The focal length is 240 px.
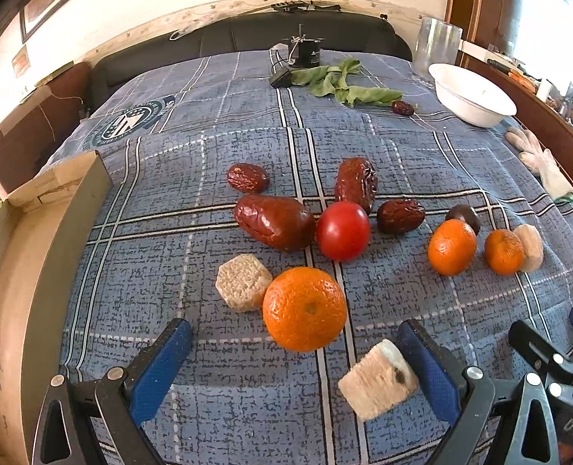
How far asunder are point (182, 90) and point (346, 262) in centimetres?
37.5

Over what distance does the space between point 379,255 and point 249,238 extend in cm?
7.6

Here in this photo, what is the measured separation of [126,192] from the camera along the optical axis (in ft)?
0.57

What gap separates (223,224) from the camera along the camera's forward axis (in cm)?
14.8

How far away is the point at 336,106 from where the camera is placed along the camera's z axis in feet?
0.81

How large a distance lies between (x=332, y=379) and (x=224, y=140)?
0.18 m

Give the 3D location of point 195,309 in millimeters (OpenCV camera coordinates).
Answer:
(-47, 39, 115)

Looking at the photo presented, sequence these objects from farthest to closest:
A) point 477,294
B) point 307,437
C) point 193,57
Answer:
point 193,57 > point 477,294 > point 307,437

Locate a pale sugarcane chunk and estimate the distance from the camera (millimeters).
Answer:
(377, 384), 68 millimeters

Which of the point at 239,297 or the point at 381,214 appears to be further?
the point at 381,214

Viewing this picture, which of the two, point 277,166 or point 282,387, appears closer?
point 282,387

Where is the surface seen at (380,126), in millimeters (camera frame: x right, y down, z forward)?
(90, -105, 210)

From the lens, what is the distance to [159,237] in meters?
0.14

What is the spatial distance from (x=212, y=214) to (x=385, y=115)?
0.21 meters

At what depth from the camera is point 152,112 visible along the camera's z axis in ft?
0.93

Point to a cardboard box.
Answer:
(39, 180)

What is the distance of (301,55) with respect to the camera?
1.100ft

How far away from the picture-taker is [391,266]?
12.7cm

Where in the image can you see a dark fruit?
(463,217)

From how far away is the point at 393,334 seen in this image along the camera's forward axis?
103mm

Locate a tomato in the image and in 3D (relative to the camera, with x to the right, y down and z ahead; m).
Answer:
(343, 230), at (0.027, -0.001, 0.114)

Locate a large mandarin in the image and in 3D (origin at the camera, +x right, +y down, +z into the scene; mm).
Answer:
(304,309), at (7, 28, 86)
